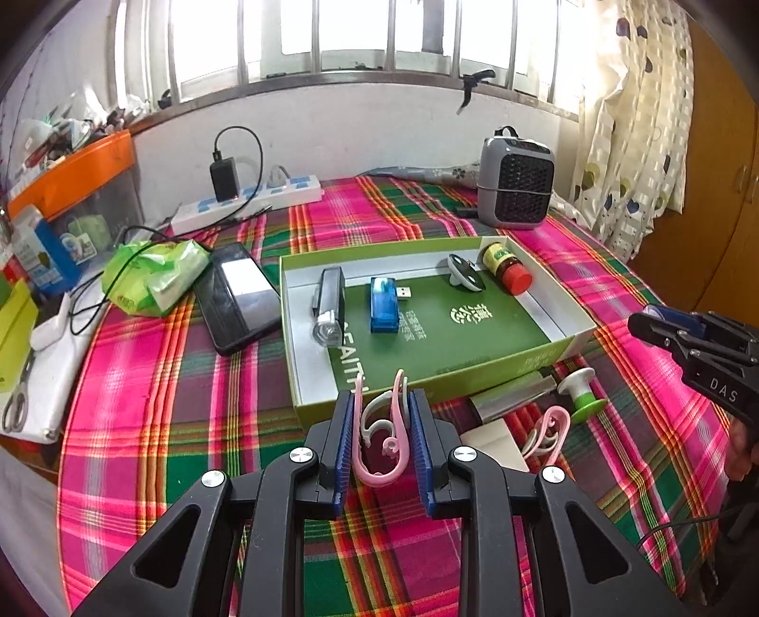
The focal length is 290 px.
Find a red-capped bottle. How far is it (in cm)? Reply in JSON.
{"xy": [508, 266], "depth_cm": 26.2}
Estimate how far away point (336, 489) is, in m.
0.069
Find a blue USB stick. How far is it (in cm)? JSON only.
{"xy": [384, 304], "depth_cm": 22.7}
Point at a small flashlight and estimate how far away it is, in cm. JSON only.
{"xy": [330, 309], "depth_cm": 20.3}
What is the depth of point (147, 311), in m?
0.226
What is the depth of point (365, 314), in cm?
24.0
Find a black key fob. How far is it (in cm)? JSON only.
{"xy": [465, 273], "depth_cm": 25.8}
